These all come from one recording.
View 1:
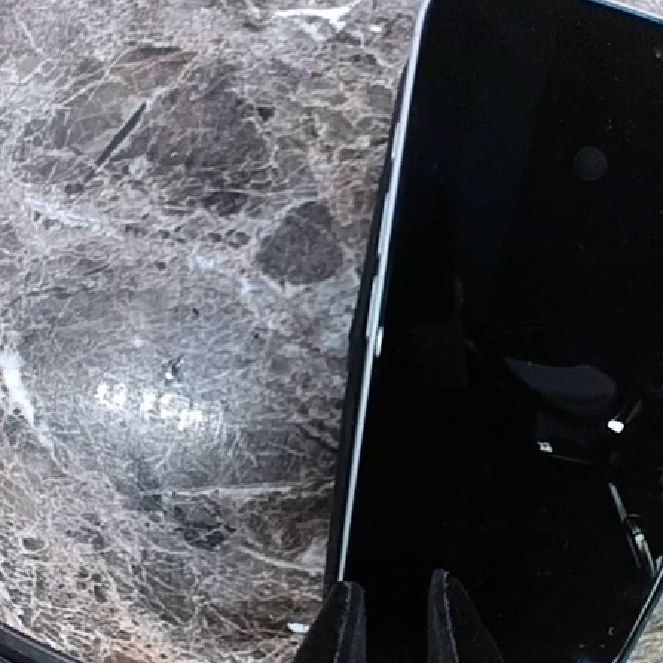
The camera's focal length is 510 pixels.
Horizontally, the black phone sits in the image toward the right.
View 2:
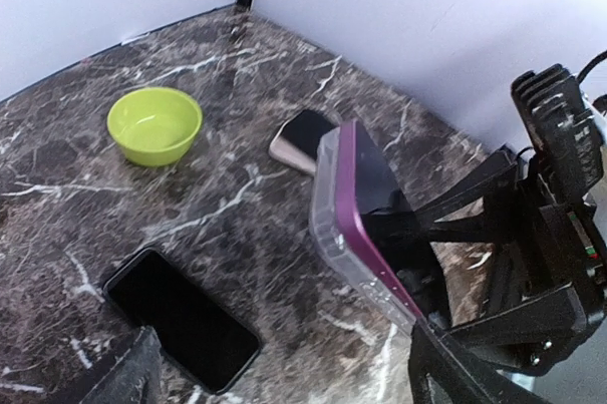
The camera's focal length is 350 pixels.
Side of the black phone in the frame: left.
